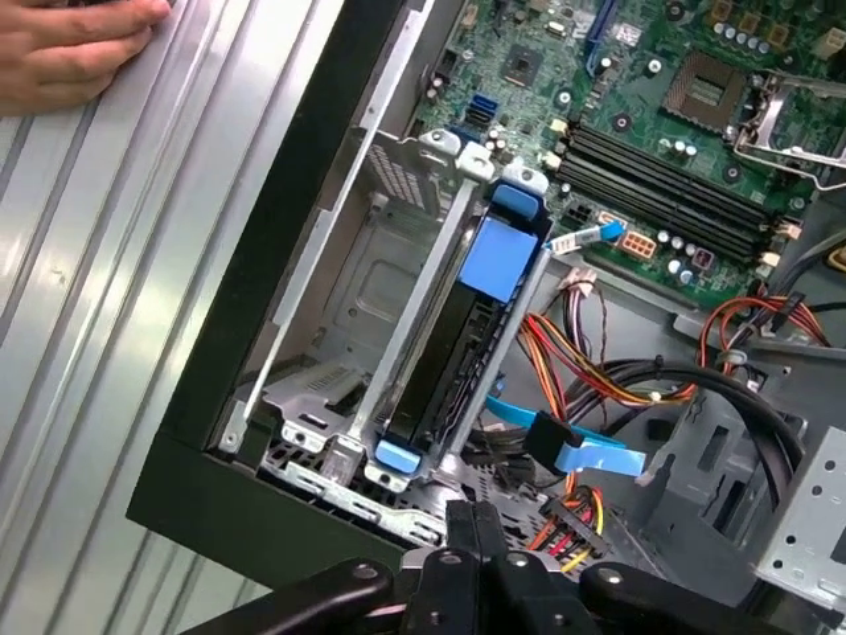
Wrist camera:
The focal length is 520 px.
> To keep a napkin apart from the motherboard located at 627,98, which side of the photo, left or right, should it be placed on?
left
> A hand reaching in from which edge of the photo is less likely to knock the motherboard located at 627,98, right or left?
left
